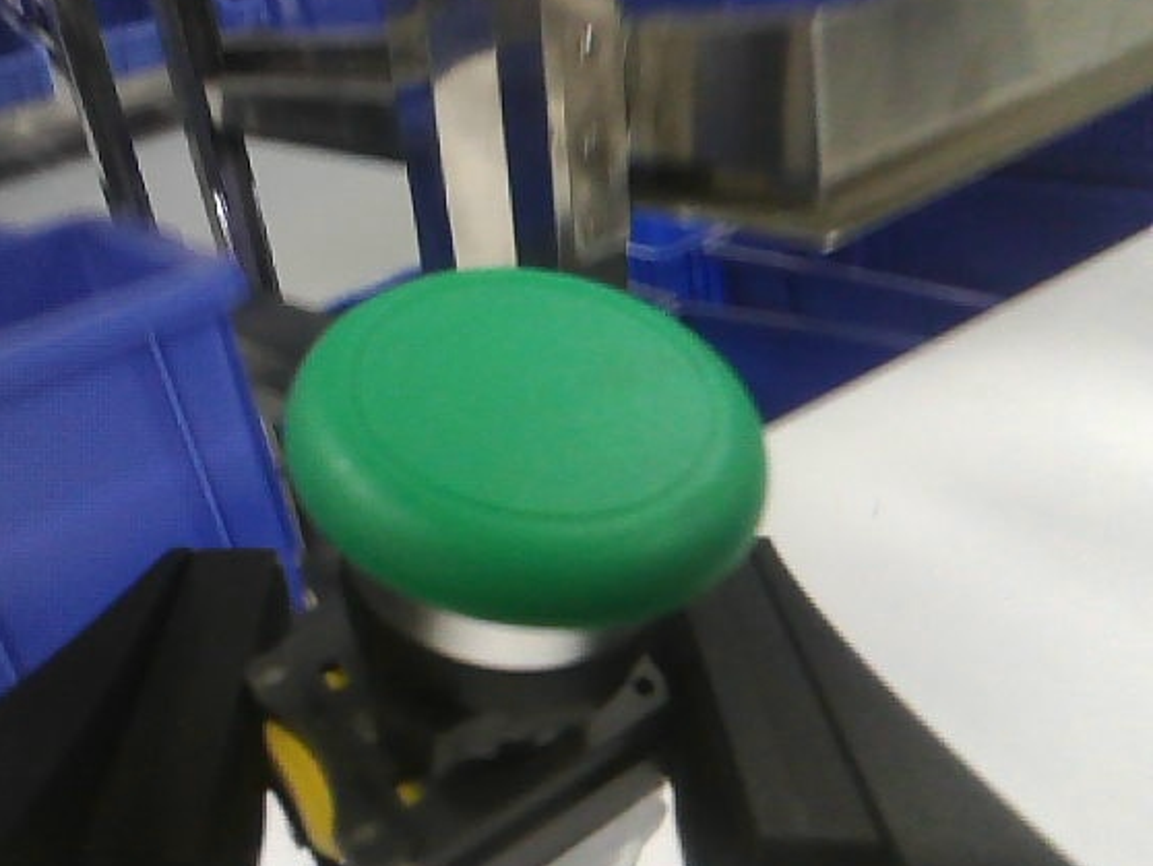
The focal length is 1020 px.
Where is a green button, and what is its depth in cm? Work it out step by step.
Location: (517, 445)
Opposite edges: (287, 407), (762, 487)
Size in the image = √((762 − 287)² + (487 − 407)²) = 482 px
True size ≈ 3.7 cm
Distance = focal length × true size / size in the image = 1020 × 3.7 / 482 = 7.8 cm
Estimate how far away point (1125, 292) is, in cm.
57.1
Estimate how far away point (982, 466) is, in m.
0.456
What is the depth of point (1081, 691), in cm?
34.8
